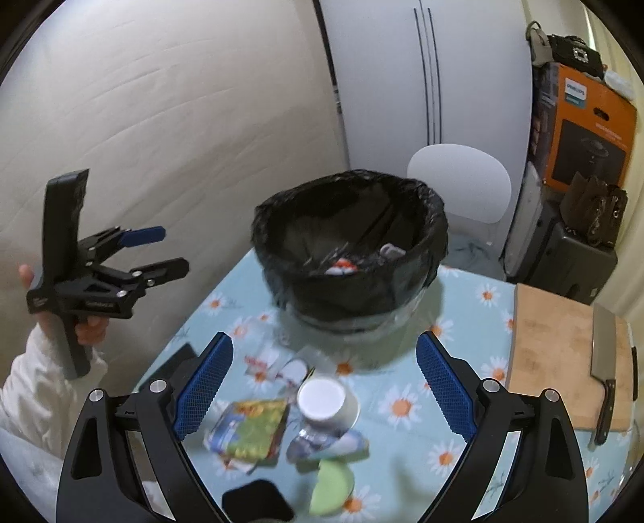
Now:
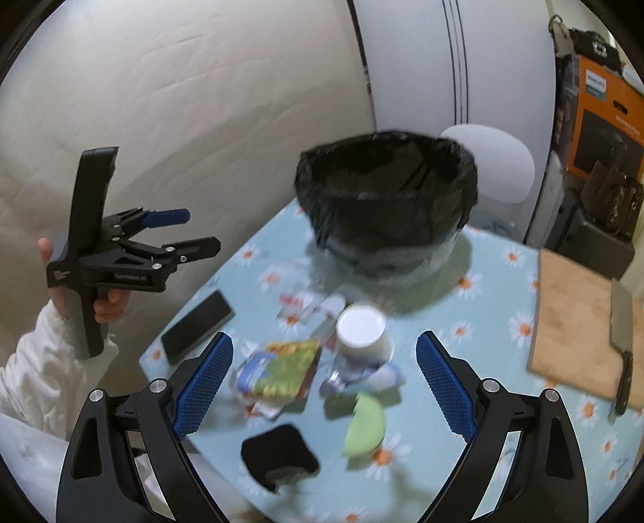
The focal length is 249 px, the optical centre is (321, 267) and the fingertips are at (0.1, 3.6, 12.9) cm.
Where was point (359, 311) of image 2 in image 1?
[319, 382]
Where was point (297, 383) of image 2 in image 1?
[266, 445]
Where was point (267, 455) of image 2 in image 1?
[245, 507]
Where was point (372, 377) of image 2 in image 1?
[333, 445]
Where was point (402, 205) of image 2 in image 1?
[358, 280]
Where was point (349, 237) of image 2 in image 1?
[306, 309]
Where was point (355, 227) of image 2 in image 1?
[310, 300]
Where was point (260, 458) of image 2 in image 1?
[239, 509]
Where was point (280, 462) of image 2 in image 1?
[257, 513]
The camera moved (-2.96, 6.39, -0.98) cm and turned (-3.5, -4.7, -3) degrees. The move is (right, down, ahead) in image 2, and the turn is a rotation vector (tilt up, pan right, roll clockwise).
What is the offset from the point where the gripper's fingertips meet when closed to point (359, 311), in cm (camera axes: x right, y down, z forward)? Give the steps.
Same point in image 1: (319, 382)
Lens distortion: too large to triangulate
Depth by eye ≈ 27.3 cm
Right of the camera ≈ 4.3 cm
Down from the camera ≈ 4.9 cm
From the fingertips = (right, down, depth) - fingertips = (4.3, 4.9, 27.3) - (0.1, 3.6, 12.9) = (4.2, 1.3, 14.4) cm
Between the fingers? no
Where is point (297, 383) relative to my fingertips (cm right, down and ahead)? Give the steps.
Same point in image 1: (266, 445)
Lens distortion: too large to triangulate
Depth by eye ≈ 26.6 cm
Right of the camera ≈ -2.7 cm
Down from the camera ≈ 13.5 cm
From the fingertips = (right, down, depth) - fingertips = (-2.7, 13.5, 26.6) - (0.1, 3.6, 12.9) = (-2.8, 9.9, 13.7) cm
Between the fingers? no
